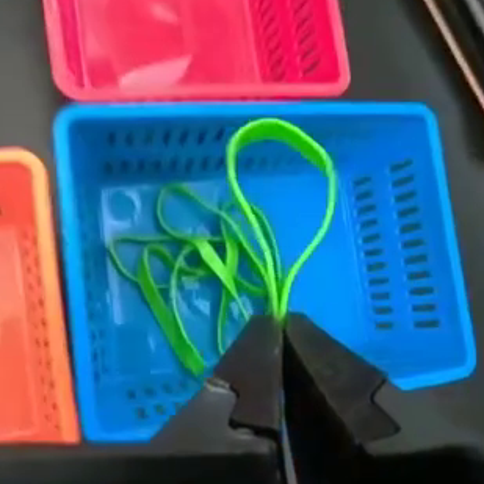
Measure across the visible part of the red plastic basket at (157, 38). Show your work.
Real size: about 11.4 cm
Edges: (49, 39), (343, 39)
Size in the image = 343 - 49 = 294 px
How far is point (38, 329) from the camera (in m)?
0.195
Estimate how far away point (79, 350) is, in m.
0.161
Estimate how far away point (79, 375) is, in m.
0.160
